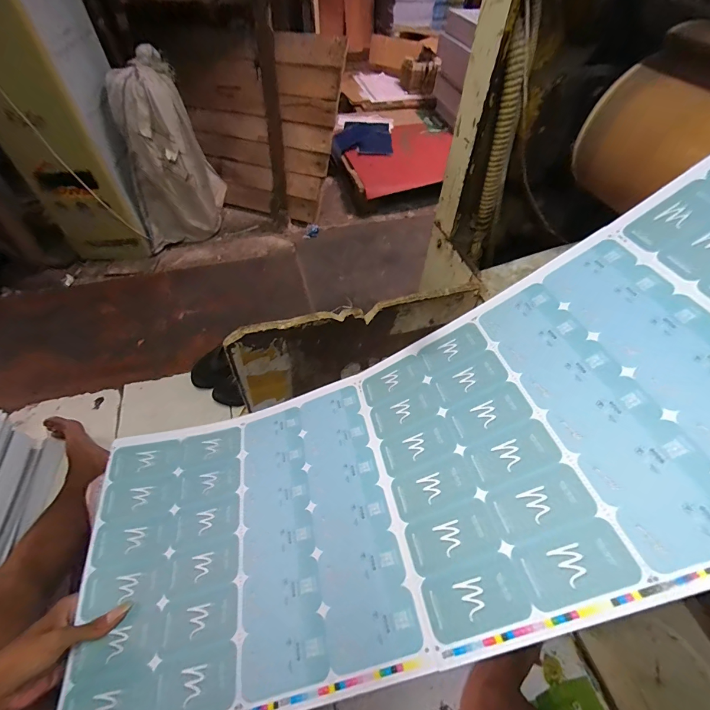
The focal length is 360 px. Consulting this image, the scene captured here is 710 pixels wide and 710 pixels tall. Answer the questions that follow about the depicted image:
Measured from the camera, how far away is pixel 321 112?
137.9 centimetres

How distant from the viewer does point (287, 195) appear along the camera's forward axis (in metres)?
1.482

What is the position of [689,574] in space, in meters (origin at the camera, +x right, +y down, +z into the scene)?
(0.269, 0.177, 0.288)

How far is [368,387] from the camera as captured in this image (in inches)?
21.63

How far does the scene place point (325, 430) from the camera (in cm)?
52.4

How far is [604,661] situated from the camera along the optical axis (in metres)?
0.594

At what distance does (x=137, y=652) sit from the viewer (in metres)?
0.399

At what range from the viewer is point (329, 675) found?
34.3cm

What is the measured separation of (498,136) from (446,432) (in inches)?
22.19

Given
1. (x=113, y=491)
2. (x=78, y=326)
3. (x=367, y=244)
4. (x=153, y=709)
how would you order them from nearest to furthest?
(x=153, y=709) → (x=113, y=491) → (x=78, y=326) → (x=367, y=244)

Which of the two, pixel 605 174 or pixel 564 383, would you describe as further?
pixel 605 174

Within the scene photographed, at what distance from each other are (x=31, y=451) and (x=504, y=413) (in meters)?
1.039

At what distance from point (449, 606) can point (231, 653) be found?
0.772 ft

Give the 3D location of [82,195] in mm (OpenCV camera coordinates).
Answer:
(-940, -550, 1236)

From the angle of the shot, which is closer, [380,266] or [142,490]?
[142,490]

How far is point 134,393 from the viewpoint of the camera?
42.10 inches

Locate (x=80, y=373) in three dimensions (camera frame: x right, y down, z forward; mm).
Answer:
(-910, 62, 1186)

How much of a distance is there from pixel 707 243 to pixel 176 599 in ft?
2.402

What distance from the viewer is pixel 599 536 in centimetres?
32.6

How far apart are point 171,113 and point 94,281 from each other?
67.0 centimetres

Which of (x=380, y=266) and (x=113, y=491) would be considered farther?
(x=380, y=266)

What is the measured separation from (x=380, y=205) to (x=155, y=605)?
1.638m

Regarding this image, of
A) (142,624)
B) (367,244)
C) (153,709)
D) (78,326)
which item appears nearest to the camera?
(153,709)
